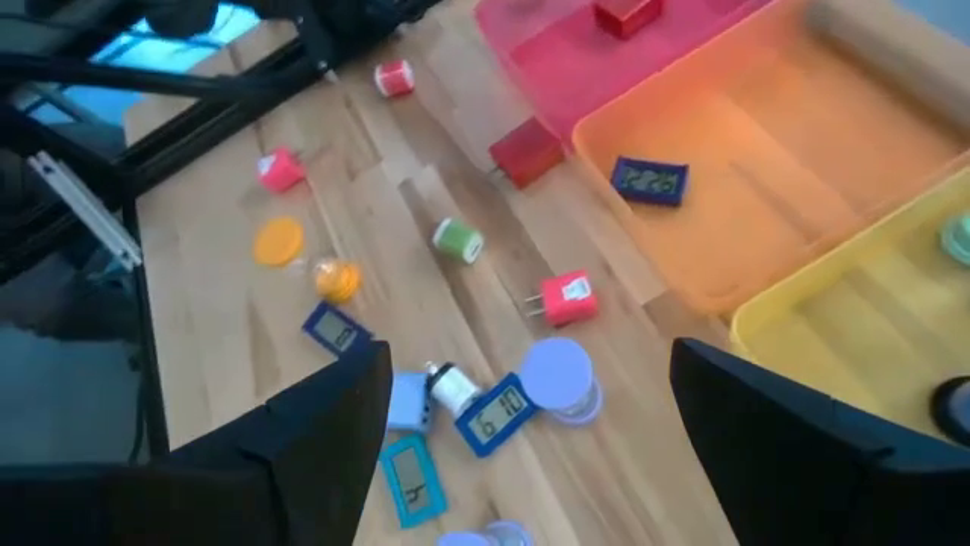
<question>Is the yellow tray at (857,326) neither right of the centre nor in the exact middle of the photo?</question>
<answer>No.</answer>
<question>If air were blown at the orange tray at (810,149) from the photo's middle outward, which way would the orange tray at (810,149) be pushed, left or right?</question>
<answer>Right.</answer>
